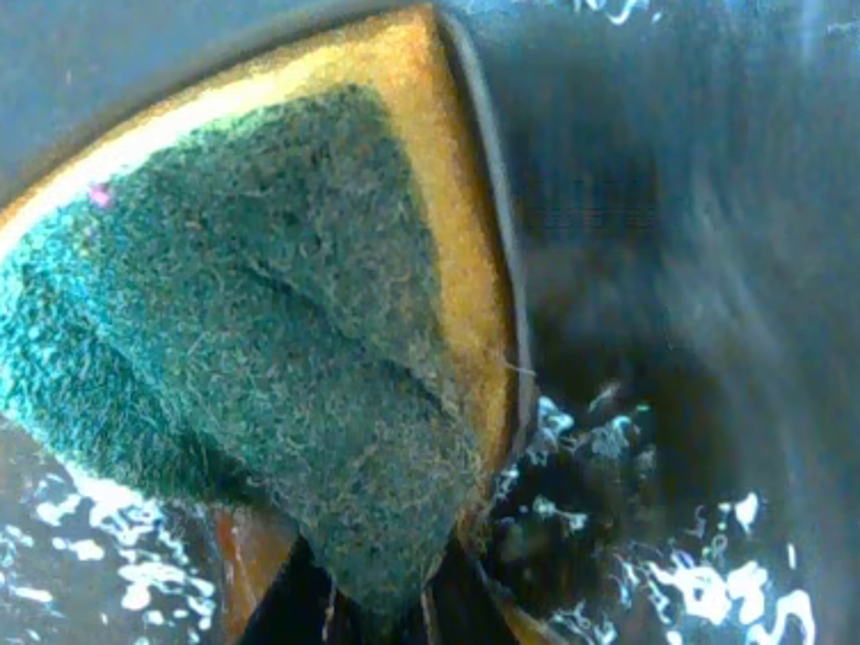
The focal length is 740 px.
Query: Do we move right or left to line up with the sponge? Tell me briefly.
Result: The sponge is positioned to the gripper's left.
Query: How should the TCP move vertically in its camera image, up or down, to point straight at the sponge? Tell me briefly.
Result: In the wrist camera frame, the gripper points at the sponge by going up.
